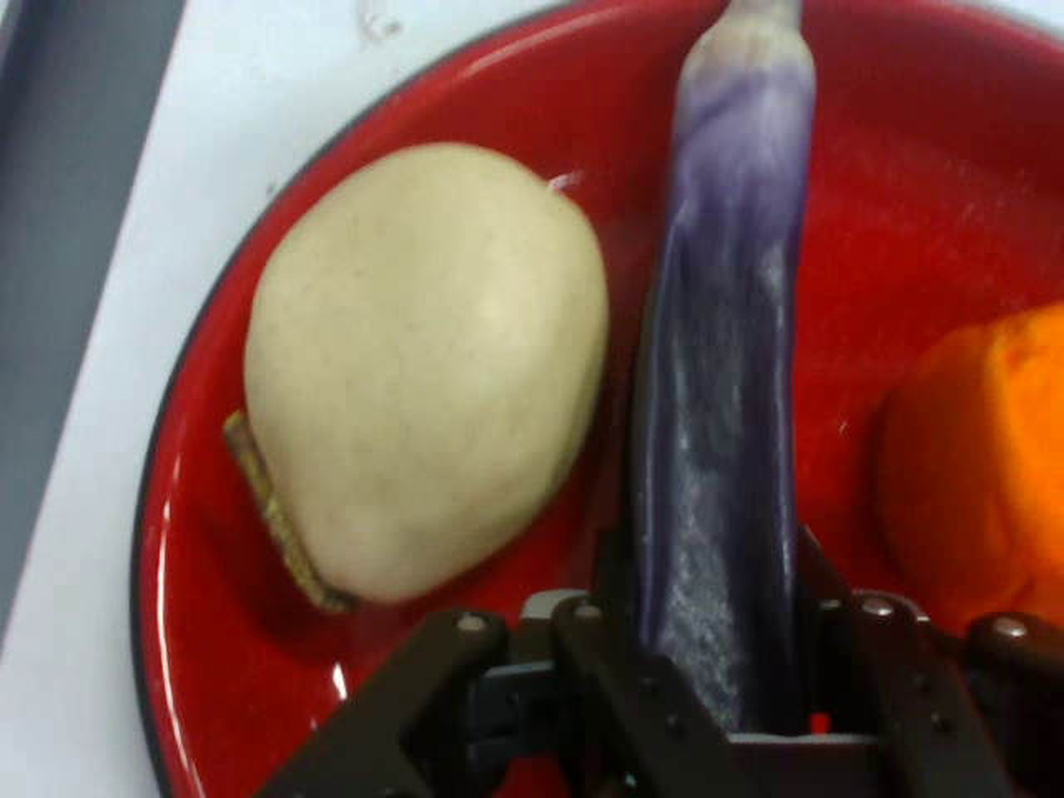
[request] Estimate depth: the orange. [centimeters] Roughly is fine. Number only.
[reply] 18
[request] What does the pale yellow potato measure across? [centimeters] Roughly is fine. Number only.
[reply] 8
[request] Of the two, the pale yellow potato and the red plate, which one is farther back?
[reply] red plate
[request] Checking: how far is the eggplant from my camera right now? [centimeters] Roughly is fine. Number only.
[reply] 17
